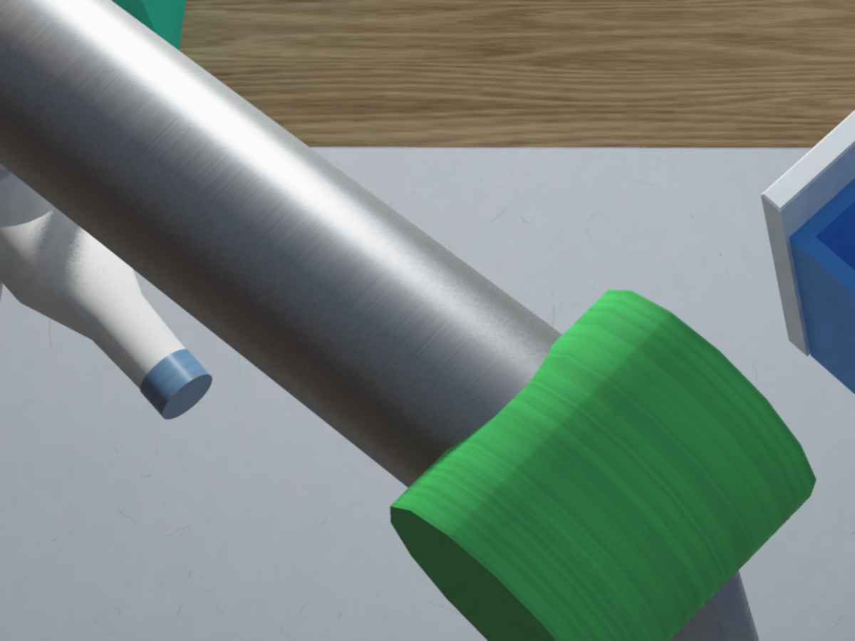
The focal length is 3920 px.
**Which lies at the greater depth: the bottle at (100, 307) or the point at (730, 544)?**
the bottle at (100, 307)

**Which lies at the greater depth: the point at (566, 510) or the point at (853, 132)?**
the point at (853, 132)

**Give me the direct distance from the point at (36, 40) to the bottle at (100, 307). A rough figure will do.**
about 31 cm

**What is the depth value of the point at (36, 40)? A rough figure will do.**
about 155 cm

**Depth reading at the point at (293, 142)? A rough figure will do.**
about 151 cm

